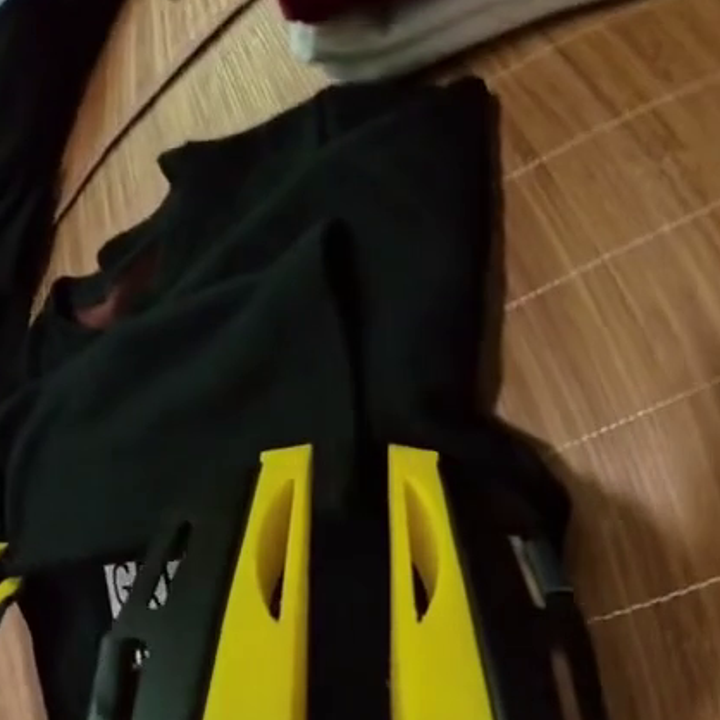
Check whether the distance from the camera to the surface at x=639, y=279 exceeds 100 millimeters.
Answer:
yep
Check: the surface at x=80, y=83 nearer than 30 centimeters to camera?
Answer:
nope
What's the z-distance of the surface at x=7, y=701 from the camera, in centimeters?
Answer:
49.0 centimeters, roughly.
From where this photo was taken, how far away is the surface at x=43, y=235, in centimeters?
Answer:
I'd estimate 46.2 centimeters.
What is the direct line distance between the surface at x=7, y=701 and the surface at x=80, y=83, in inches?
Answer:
roughly 34.6 inches
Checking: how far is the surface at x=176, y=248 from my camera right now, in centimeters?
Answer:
Maybe 30.1 centimeters.
